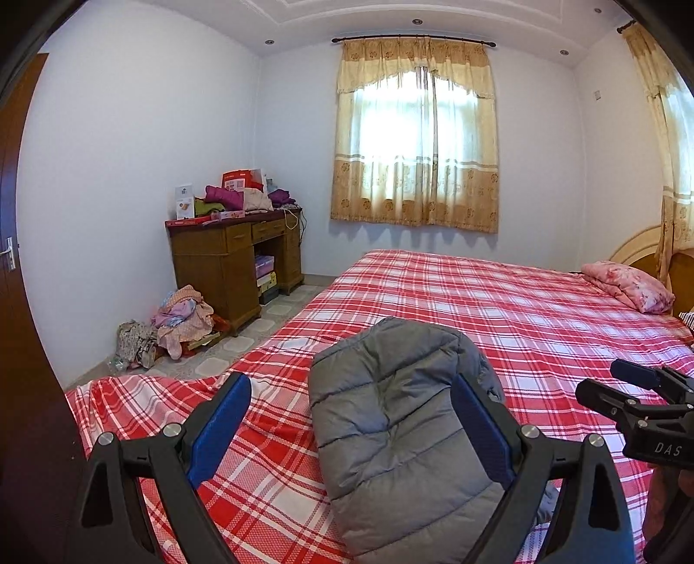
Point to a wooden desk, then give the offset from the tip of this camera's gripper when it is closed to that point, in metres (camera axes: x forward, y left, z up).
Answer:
(234, 260), offset (1.488, 0.744, 0.281)

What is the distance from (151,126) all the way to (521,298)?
2347 millimetres

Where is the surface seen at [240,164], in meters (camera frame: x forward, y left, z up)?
(2.187, 1.047, 1.296)

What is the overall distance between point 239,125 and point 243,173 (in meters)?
0.621

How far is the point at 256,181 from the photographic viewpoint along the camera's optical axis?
2130mm

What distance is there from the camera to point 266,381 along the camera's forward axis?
0.433m

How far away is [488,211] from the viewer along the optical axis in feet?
6.472

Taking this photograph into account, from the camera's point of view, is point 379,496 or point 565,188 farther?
point 565,188

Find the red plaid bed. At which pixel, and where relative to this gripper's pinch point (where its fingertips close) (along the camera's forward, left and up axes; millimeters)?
[499, 313], offset (584, -453, -8)

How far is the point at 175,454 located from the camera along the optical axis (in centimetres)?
5.7

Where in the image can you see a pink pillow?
(629,291)

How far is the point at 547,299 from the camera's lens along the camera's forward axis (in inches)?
33.20

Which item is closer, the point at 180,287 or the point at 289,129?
the point at 180,287

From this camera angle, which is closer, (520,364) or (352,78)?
(520,364)

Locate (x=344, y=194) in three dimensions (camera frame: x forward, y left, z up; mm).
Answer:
(2256, 45, 931)

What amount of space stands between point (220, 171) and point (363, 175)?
4.188 ft

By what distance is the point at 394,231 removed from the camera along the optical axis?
7.649 ft

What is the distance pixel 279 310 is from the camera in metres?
2.100

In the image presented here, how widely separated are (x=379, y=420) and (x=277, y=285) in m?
2.223

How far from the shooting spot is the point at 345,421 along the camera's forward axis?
0.256 m

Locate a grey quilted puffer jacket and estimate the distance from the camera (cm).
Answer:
(391, 434), 24.7 cm
